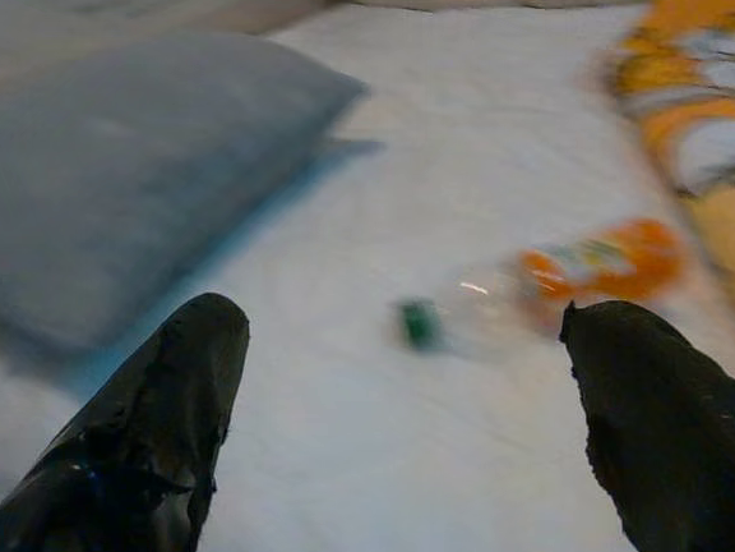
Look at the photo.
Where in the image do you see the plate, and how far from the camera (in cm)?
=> This image doesn't seem to have a plate in it.
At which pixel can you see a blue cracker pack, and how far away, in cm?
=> I can't find the blue cracker pack in this picture.
At which pixel can you see a bottle, and how far away, in cm?
=> [564, 275], 31.6 cm
